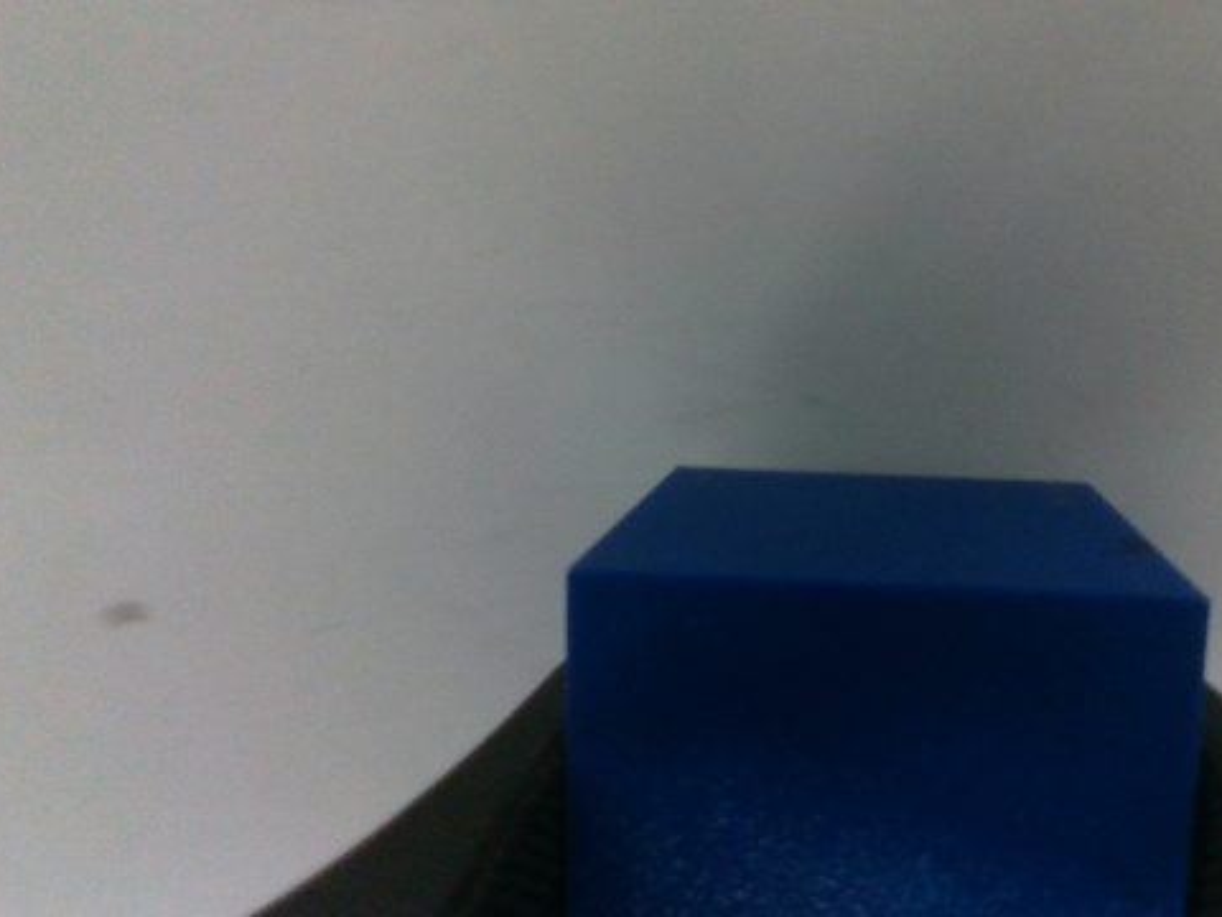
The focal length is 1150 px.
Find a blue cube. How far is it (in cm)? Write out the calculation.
Location: (887, 658)
Opposite edges: (568, 692), (1202, 692)
Size in pixels = 1202 − 568 = 634 px
True size ≈ 5.4 cm
Distance = focal length × true size ÷ size in pixels = 1150 × 5.4 ÷ 634 = 9.8 cm
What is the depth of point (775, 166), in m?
0.153
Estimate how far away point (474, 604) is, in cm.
16.4
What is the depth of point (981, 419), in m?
0.159
